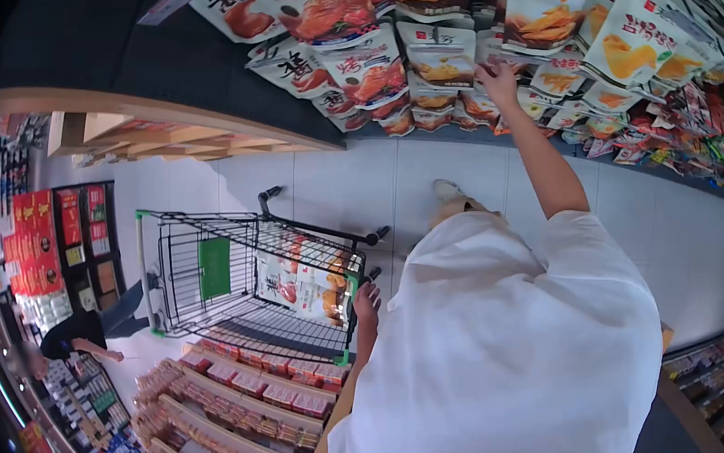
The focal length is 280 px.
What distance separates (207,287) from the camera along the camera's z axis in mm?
1023

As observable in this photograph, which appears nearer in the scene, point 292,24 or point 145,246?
point 292,24

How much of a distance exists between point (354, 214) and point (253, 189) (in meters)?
0.66

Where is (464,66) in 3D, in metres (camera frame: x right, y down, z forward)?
(0.226, -0.367, 0.541)

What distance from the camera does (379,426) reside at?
0.723 feet

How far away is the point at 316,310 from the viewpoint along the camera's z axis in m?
1.10

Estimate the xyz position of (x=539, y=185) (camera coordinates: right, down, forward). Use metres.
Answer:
(0.289, -0.070, 0.394)

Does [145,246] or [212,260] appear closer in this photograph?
[212,260]

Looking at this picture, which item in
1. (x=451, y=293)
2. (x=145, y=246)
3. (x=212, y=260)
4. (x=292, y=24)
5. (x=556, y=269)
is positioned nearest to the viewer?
(x=556, y=269)

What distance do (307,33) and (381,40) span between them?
194 millimetres

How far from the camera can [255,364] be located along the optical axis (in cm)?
152.9

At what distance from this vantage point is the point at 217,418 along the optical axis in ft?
3.25

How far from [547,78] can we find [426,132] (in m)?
0.77

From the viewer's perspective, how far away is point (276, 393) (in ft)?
4.15

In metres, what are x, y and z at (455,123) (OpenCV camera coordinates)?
(0.426, -0.483, 1.203)

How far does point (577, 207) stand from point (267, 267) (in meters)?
1.18

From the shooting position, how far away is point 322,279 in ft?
3.53

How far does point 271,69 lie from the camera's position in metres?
0.61

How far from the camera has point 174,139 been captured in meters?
0.81

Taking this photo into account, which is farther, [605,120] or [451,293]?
[605,120]

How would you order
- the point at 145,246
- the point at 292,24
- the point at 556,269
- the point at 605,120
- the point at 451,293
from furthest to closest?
the point at 145,246 → the point at 605,120 → the point at 292,24 → the point at 451,293 → the point at 556,269

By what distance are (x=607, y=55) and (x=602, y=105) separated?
40.6cm

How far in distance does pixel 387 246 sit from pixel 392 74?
3.338 ft
